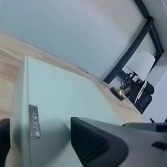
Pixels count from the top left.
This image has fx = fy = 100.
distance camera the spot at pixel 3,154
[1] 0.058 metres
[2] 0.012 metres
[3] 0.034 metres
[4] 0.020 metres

1

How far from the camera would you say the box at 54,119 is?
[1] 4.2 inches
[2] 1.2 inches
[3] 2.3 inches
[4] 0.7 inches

1

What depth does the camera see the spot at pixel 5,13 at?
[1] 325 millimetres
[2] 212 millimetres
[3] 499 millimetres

3

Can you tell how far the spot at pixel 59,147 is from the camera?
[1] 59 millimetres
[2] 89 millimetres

2

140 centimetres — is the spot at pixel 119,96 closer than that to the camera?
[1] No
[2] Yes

2

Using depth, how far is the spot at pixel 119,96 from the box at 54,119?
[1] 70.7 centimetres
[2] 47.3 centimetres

1

